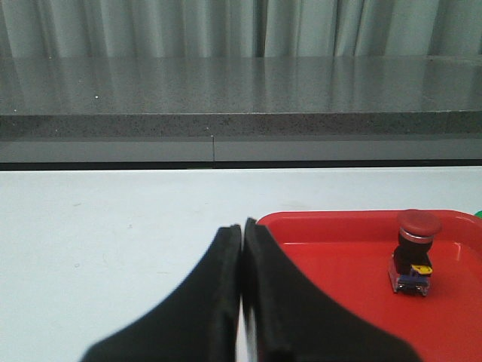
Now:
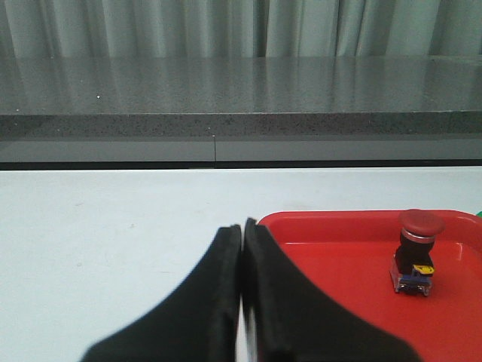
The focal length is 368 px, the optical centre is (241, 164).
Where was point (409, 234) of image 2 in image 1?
[407, 234]
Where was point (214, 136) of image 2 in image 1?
[212, 136]
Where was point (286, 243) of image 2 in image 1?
[286, 244]
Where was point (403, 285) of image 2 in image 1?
[401, 285]
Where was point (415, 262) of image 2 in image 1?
[413, 262]
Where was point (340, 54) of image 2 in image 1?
[338, 54]
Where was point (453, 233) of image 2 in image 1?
[452, 233]
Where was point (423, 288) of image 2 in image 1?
[421, 288]
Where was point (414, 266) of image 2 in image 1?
[412, 266]
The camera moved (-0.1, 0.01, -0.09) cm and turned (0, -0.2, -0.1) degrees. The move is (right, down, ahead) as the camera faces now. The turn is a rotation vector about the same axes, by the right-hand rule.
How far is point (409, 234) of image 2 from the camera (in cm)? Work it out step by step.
Same point in image 1: (407, 234)
Lens distortion: small
With the camera's turn undone = (407, 234) rotated by (0, 0.2, 0.1) degrees = (408, 234)
Parallax in x = 408 − 409 = -1 px, too small to triangulate
Depth by eye ≈ 33.6 cm
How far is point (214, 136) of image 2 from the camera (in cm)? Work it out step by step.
Same point in image 1: (212, 136)
Lens distortion: small
With the camera's turn undone = (212, 136) rotated by (0, 0.2, 0.1) degrees = (213, 136)
Parallax in x = 213 − 214 = -1 px, too small to triangulate
Depth by eye ≈ 60.9 cm
